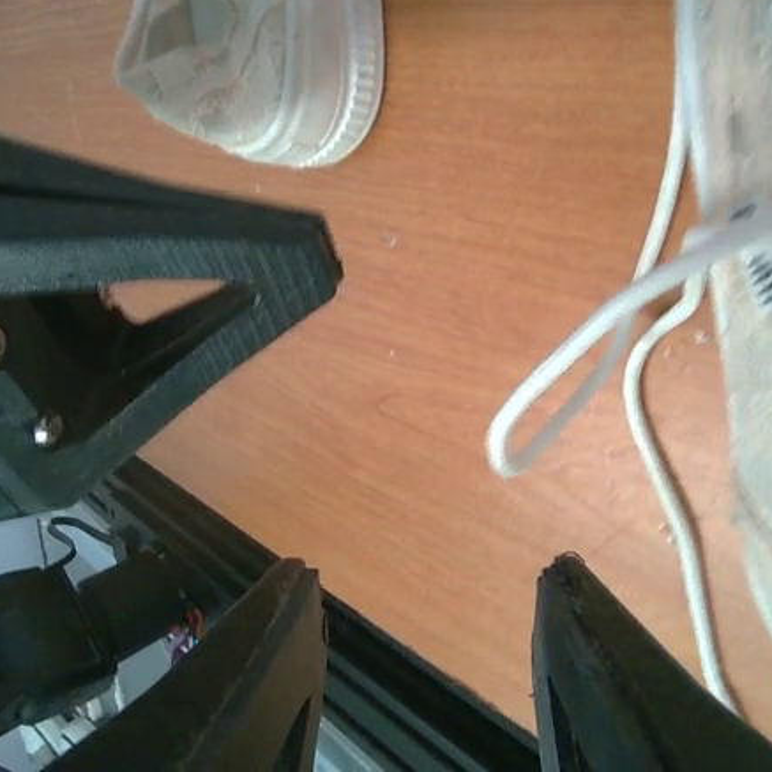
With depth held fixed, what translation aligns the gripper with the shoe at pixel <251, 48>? 6.5 centimetres left and 6.1 centimetres up.
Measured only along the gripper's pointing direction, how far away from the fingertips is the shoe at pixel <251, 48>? About 19.7 centimetres.
